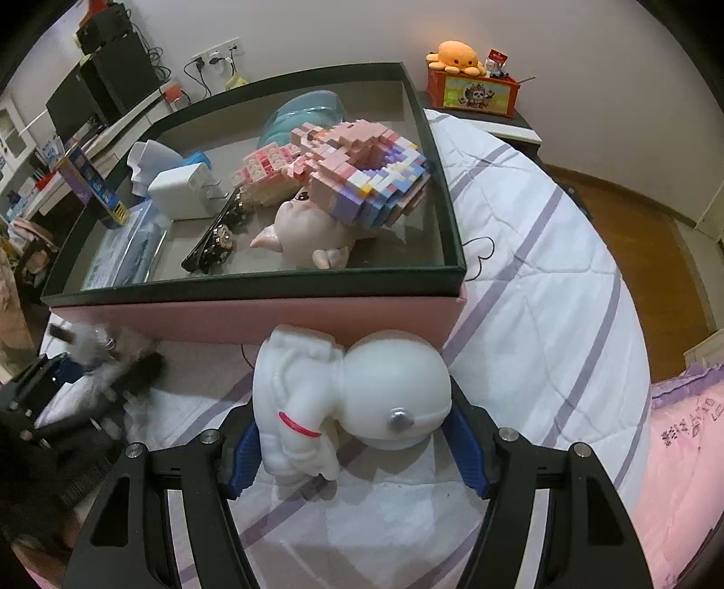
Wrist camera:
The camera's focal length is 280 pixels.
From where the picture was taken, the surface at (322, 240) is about 11.4 centimetres away.
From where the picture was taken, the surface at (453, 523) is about 8.5 centimetres away.
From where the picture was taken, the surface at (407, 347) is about 8.8 centimetres away.
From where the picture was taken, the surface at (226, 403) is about 12.1 centimetres away.
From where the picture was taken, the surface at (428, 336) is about 10.8 centimetres away.
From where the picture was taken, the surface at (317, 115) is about 14.4 centimetres away.
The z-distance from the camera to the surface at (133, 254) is 14.0 centimetres.
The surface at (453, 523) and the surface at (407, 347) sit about 8.0 centimetres from each other.
